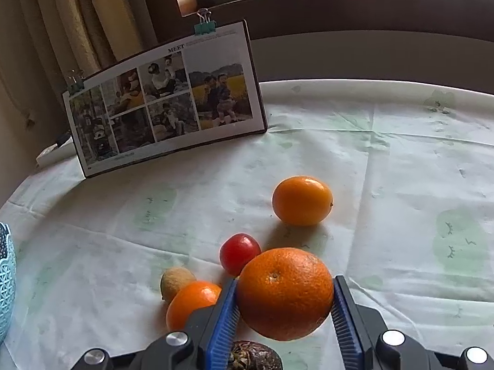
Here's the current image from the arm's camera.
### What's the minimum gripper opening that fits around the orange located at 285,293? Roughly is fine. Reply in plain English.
The orange located at 285,293 is roughly 4 centimetres across.

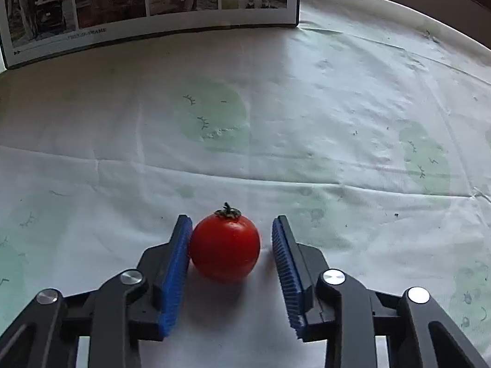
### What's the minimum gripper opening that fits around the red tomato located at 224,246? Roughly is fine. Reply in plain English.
The red tomato located at 224,246 is roughly 3 centimetres across.

